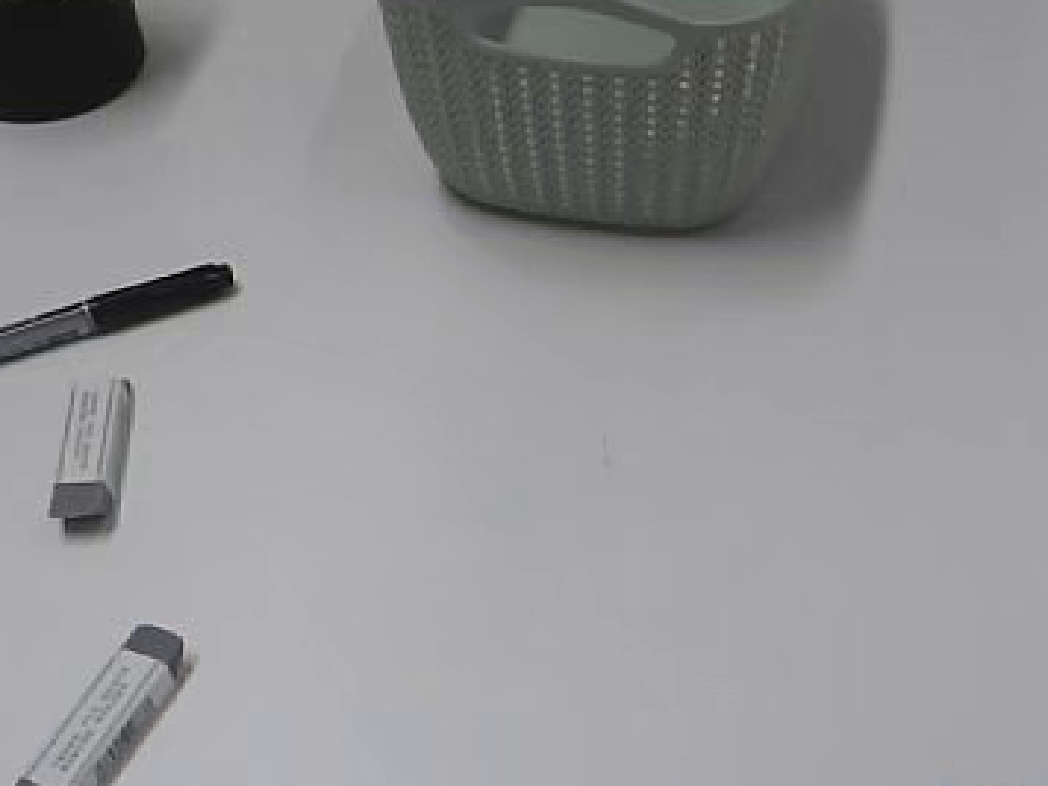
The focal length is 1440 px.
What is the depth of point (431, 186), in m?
0.544
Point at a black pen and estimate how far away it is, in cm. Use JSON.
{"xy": [136, 304], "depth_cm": 49.5}
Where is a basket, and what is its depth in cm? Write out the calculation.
Location: (575, 89)
Opposite edges: (404, 94), (799, 94)
Apparent size = 799 - 404 = 395 px
True size ≈ 13.6 cm
Depth = focal length · true size / apparent size = 1440 · 13.6 / 395 = 49.6 cm
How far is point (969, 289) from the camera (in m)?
0.514
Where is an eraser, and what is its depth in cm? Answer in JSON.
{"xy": [98, 428], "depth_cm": 45.6}
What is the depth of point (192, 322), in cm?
49.9
